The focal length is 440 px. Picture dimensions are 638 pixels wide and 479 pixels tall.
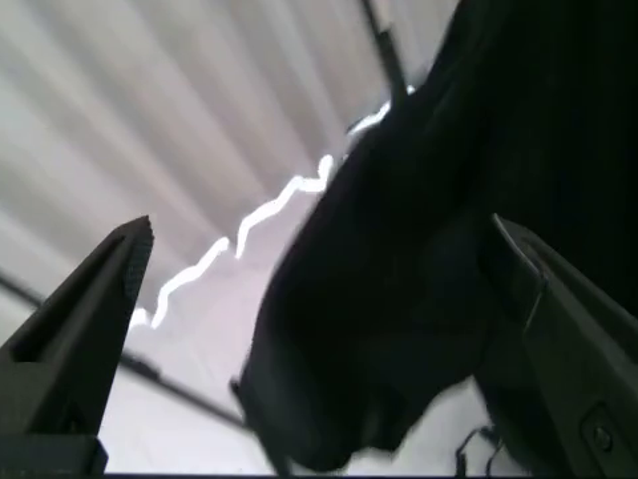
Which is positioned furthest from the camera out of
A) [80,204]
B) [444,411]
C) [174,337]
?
[174,337]

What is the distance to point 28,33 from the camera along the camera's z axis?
100.5cm

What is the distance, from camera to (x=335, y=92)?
5.228 ft

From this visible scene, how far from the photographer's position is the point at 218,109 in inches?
55.09

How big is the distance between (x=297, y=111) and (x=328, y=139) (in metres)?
0.191

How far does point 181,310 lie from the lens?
5.167 ft

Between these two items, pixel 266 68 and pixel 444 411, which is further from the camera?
pixel 266 68

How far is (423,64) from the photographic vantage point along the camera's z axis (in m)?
1.770

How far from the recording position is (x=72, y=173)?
1235 millimetres

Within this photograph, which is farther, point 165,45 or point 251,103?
point 251,103

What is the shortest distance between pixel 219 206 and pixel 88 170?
18.71 inches

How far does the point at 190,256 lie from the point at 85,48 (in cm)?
79.4

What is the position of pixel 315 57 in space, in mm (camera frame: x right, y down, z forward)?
(-13, -615, 1470)

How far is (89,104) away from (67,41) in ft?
0.550

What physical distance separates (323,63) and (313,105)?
5.74 inches

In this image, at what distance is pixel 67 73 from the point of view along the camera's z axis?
109.7 cm

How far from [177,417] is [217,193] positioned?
30.15 inches

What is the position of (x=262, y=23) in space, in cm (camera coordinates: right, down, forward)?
(-17.4, -66.4, 131.5)

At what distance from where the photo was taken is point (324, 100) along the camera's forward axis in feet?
5.112

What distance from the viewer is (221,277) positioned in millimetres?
1605

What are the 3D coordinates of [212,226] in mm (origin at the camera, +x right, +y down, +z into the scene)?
(-402, -48, 1602)

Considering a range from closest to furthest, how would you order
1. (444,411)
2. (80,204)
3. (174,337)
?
1. (444,411)
2. (80,204)
3. (174,337)

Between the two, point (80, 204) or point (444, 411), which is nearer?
point (444, 411)
